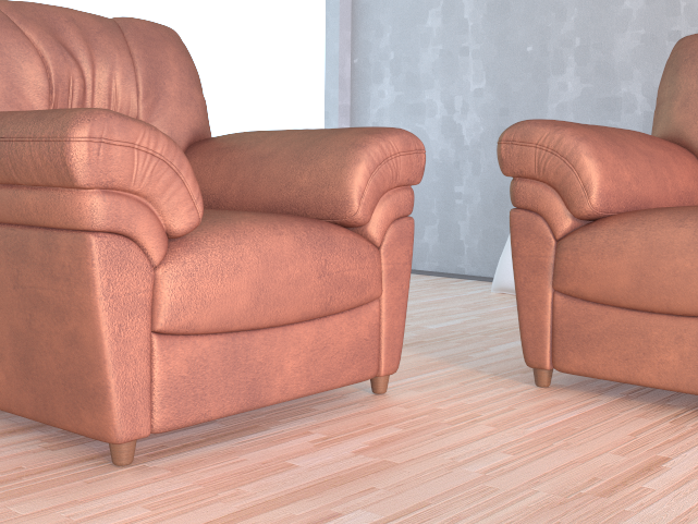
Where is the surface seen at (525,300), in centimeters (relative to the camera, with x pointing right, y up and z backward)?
(43, -9, -232)

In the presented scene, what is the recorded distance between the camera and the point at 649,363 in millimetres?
2114

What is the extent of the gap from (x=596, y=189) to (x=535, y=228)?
0.19m

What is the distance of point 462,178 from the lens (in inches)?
179

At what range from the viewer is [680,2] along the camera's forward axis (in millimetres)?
3765

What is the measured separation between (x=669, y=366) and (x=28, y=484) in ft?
4.28

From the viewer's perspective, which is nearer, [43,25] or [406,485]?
[406,485]

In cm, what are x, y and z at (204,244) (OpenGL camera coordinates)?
(-27, 3, -181)

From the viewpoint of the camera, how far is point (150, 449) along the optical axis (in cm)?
185

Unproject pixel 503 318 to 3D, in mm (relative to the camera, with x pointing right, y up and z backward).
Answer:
(548, -201, -3397)

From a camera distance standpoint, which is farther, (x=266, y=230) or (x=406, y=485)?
(x=266, y=230)

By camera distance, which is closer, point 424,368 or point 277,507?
point 277,507

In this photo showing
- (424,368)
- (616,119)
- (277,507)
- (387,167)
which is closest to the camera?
(277,507)

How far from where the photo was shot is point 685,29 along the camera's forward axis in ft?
12.3

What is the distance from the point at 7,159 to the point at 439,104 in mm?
3140

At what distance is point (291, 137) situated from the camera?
7.74 ft

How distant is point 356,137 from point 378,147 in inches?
2.6

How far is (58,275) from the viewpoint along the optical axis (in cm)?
171

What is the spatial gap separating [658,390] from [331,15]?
3.18 metres

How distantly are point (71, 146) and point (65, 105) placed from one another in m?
0.76

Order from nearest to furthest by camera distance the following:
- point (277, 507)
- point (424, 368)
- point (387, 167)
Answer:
point (277, 507) → point (387, 167) → point (424, 368)

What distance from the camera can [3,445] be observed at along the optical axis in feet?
6.20

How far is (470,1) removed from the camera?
4453 mm
